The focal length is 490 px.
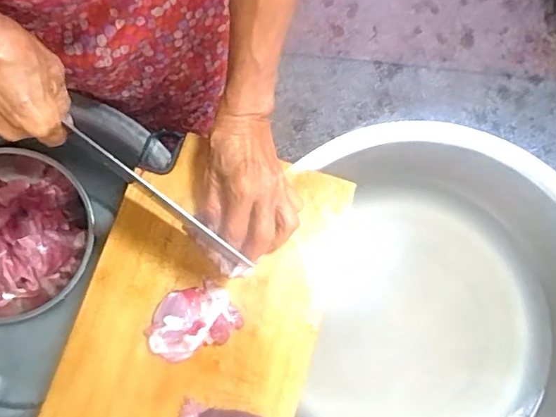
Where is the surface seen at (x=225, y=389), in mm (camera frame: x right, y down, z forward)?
(-51, 171, 465)

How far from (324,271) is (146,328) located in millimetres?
255

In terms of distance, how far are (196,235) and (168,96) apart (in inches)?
7.65

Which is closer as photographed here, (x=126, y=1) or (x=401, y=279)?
(x=126, y=1)

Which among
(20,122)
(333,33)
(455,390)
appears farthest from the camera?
(333,33)

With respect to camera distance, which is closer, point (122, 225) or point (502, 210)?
point (122, 225)

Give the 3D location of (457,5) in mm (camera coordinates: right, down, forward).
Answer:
(489, -555, 1384)

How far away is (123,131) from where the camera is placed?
1.789 ft

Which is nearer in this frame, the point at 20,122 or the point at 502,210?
the point at 20,122

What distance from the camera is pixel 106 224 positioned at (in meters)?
0.616

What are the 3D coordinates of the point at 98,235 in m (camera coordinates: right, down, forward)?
(-0.224, 0.034, 0.604)

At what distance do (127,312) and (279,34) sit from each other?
0.293 metres

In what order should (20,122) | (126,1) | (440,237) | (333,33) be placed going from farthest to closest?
(333,33) → (440,237) → (126,1) → (20,122)

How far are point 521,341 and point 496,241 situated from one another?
4.78 inches

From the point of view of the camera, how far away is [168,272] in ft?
1.602

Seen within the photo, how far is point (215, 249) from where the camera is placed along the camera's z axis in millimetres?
478

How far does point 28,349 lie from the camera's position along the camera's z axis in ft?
1.852

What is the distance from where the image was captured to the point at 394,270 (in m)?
0.644

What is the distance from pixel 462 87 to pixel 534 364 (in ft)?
2.968

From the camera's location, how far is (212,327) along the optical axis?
18.09 inches

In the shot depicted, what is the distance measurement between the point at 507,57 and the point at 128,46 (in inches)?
46.96

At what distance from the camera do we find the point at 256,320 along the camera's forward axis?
488mm

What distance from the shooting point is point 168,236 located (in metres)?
0.496
